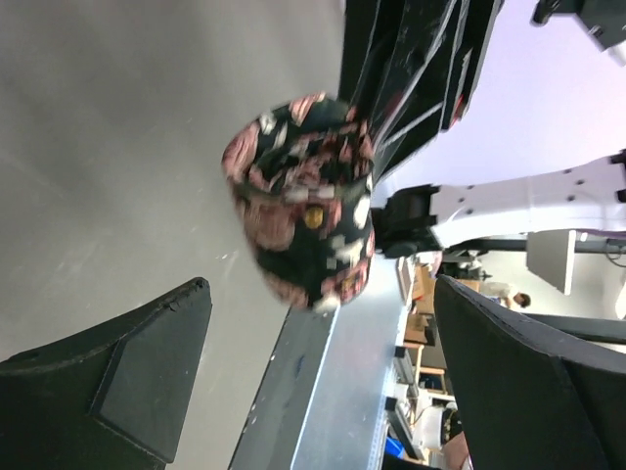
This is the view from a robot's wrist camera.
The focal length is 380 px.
Q: Could you estimate how far the floral fabric at column 298, row 165 is from the fingertips of the gripper?
A: around 6 cm
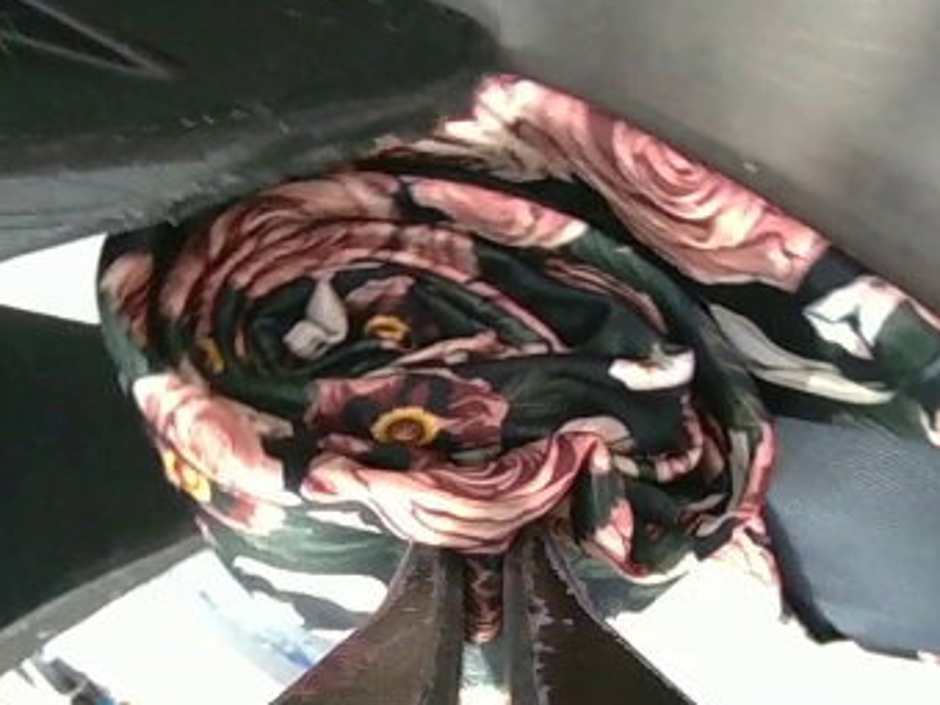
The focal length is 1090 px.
Q: Could you estimate how far the floral fabric at column 496, row 327 is from the fingertips of the gripper?
A: around 3 cm
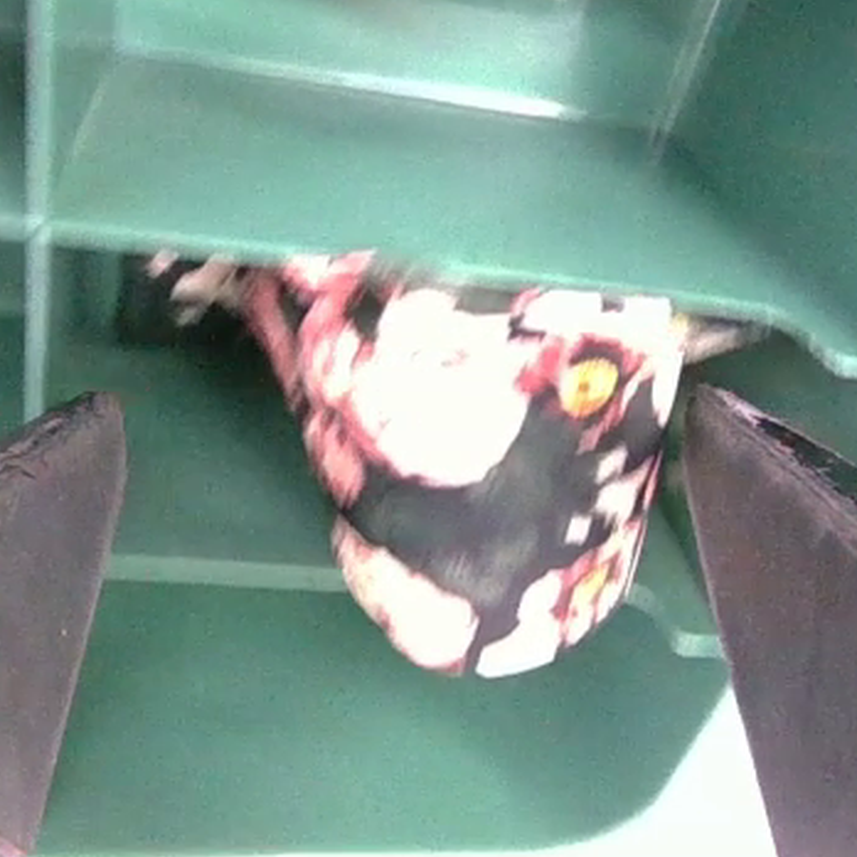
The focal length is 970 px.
Q: Could you estimate how far the floral fabric at column 483, row 427 is from the fingertips of the gripper?
A: around 2 cm
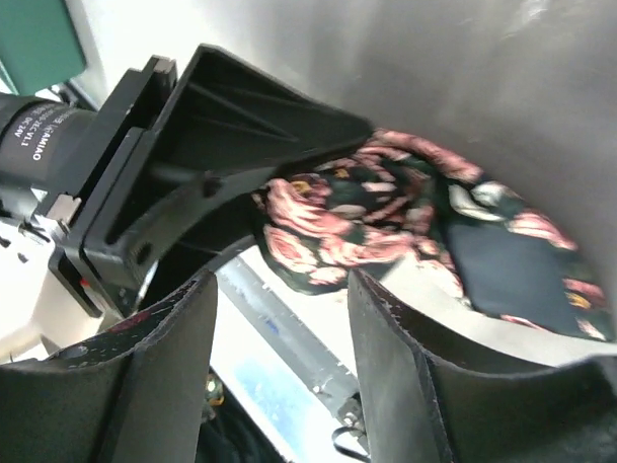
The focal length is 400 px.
Q: Could you estimate how far the floral fabric at column 377, row 207 is from the fingertips of the gripper?
A: around 5 cm
